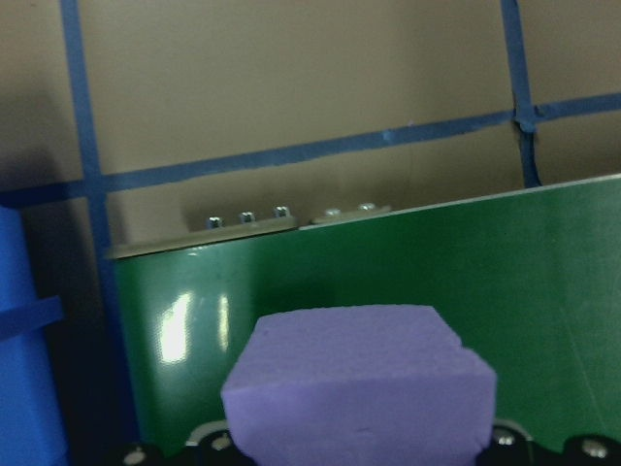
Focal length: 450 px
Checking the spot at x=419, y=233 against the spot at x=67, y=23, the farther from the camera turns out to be the spot at x=67, y=23.
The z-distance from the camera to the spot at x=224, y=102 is 0.255 m.
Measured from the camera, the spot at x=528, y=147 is 0.255 m away.
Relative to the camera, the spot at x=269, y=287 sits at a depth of 0.182 m.
